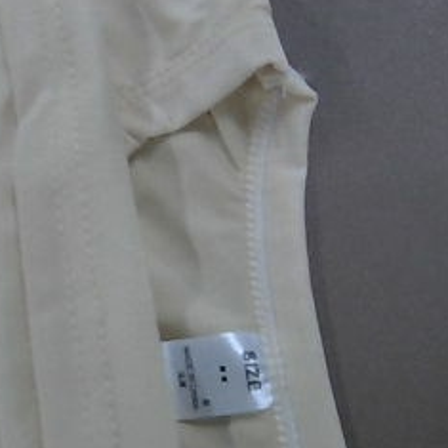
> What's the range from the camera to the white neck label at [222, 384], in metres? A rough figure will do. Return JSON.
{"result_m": 0.22}
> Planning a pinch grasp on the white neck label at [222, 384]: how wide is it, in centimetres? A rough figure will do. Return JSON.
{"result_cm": 2}
